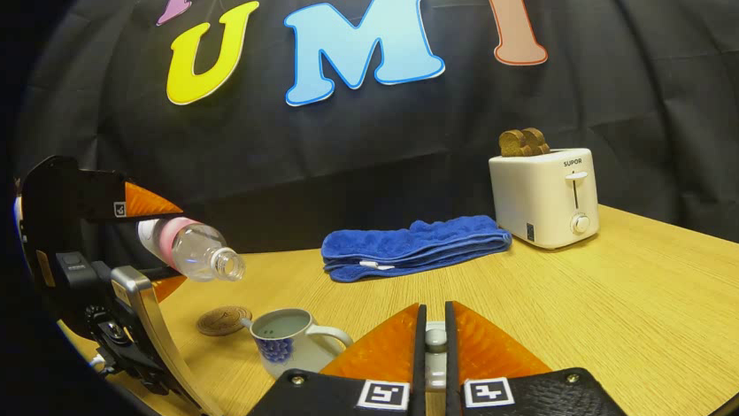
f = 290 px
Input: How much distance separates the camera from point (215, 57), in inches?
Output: Around 24.6 in.
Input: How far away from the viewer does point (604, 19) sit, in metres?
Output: Around 0.397 m.
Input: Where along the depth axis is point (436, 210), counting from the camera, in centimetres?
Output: Around 63.5 cm.
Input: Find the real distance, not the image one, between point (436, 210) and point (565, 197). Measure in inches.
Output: Around 12.8 in.
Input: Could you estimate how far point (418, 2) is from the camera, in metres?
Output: Around 0.536 m.
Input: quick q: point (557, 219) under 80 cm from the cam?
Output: Yes.
